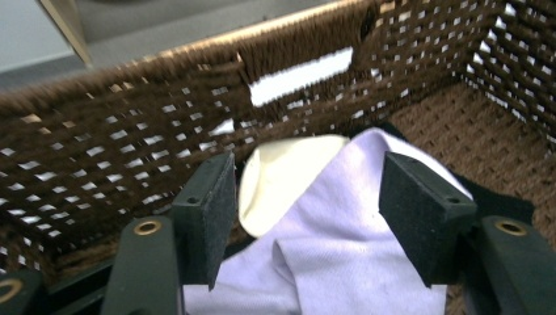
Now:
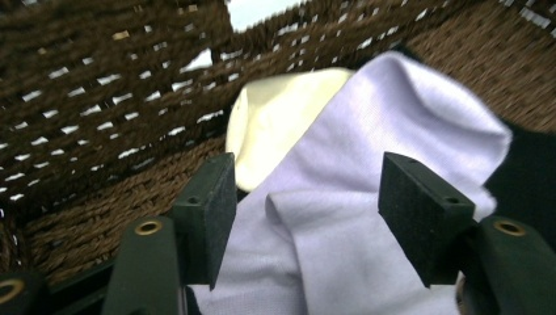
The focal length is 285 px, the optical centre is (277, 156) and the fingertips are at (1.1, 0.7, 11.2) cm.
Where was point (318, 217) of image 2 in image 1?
[316, 260]
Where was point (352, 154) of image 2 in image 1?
[345, 208]
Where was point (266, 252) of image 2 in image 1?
[271, 291]
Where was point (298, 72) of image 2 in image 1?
[302, 137]
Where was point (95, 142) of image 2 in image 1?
[131, 189]
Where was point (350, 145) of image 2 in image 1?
[344, 200]
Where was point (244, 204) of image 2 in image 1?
[253, 247]
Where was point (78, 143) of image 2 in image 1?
[117, 189]
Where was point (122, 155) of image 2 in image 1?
[147, 201]
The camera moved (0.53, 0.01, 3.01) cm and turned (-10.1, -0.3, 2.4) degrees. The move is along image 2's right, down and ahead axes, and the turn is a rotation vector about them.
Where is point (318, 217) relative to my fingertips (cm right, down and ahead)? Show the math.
In image 1: (316, 260)
Lens distortion: small, but there's too little parallax to triangulate reliably
Depth by eye ~ 12.6 cm
Right of the camera = (x - centre x) * depth / focal length = (318 - 277) * 12.6 / 285 = 1.8 cm
Down from the camera = (y - centre y) * depth / focal length = (217 - 156) * 12.6 / 285 = 2.7 cm
From the fingertips = (right, down, depth) - fingertips = (1.8, 2.7, 12.6) - (1.1, 0.7, 11.2) = (0.7, 2.0, 1.4) cm
Between the fingers? no
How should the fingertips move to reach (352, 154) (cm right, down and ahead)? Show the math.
In image 1: (345, 208)
Lens distortion: small
With the camera's turn undone = (345, 208) rotated by (10.1, 0.3, -2.4) degrees = (347, 154)
Shift in x = 347 - 352 = -5 px, too small to triangulate
Depth by eye ~ 13.9 cm
Right of the camera = (x - centre x) * depth / focal length = (352 - 277) * 13.9 / 285 = 3.7 cm
Down from the camera = (y - centre y) * depth / focal length = (154 - 156) * 13.9 / 285 = -0.1 cm
From the fingertips = (right, down, depth) - fingertips = (3.7, -0.1, 13.9) - (1.1, 0.7, 11.2) = (2.6, -0.8, 2.7) cm
Between the fingers? no
